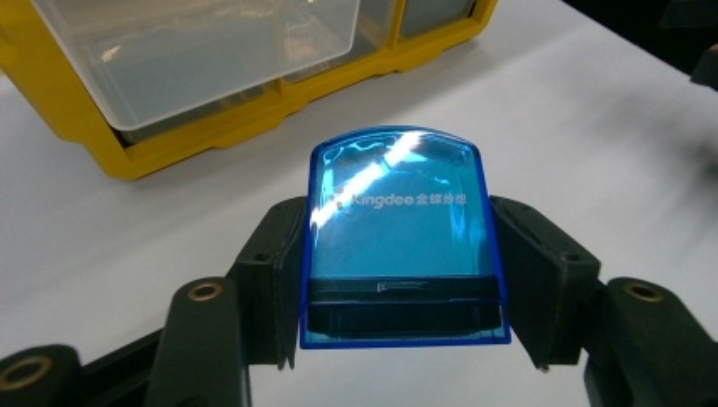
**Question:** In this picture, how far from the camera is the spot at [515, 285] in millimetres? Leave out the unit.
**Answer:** 84

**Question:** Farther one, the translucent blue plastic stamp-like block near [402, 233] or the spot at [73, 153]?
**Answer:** spot at [73, 153]

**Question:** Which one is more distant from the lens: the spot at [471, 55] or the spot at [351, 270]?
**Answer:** spot at [471, 55]

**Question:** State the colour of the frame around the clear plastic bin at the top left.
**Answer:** The frame is yellow.

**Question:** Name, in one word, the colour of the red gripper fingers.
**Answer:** Black

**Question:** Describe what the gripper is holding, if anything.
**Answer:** The gripper is holding a translucent plastic item with a rounded top and Kingdee printed on it.

